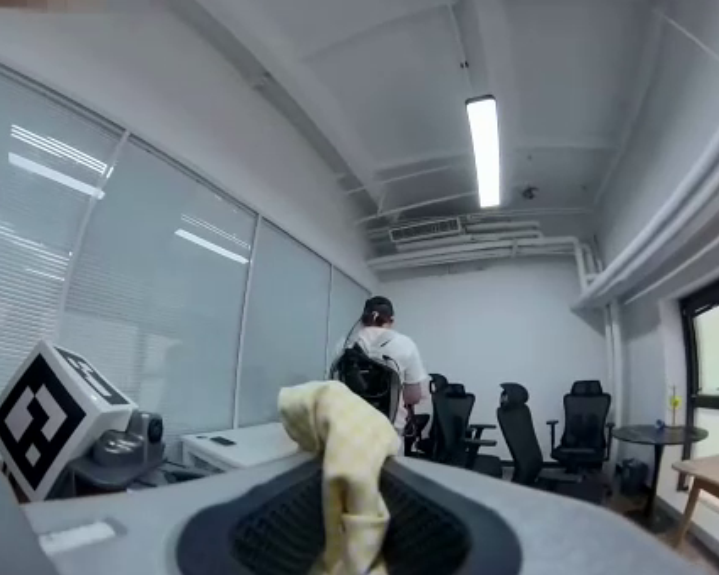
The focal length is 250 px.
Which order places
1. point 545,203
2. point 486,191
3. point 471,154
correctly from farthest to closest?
point 545,203 > point 471,154 > point 486,191

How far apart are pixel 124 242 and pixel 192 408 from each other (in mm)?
1104

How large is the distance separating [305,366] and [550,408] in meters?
3.107

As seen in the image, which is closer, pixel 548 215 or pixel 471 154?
pixel 471 154

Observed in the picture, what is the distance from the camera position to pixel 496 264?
3603 mm

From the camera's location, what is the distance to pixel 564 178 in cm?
272.0

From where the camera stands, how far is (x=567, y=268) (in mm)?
3116

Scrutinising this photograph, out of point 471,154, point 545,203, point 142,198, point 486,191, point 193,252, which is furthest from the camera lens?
point 545,203

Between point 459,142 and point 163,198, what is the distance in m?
2.864

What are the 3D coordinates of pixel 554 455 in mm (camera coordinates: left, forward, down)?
(-2007, 1905, 1609)

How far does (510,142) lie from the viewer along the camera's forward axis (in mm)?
2420

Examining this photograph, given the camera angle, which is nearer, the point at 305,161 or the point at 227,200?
the point at 227,200

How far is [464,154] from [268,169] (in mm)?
2162

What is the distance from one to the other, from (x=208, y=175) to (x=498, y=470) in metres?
3.241

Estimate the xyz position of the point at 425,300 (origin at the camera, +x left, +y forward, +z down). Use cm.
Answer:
(-101.6, 390.4, 18.2)

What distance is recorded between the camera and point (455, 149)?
2.759 m

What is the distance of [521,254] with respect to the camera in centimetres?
328.9

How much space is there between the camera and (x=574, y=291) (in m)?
2.981

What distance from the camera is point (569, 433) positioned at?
2.142 metres

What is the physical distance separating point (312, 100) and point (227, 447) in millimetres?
2893

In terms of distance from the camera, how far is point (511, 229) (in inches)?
128.28

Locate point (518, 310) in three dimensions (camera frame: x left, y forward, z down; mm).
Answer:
(-2203, 3261, 263)

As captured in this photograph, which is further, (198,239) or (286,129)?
(286,129)
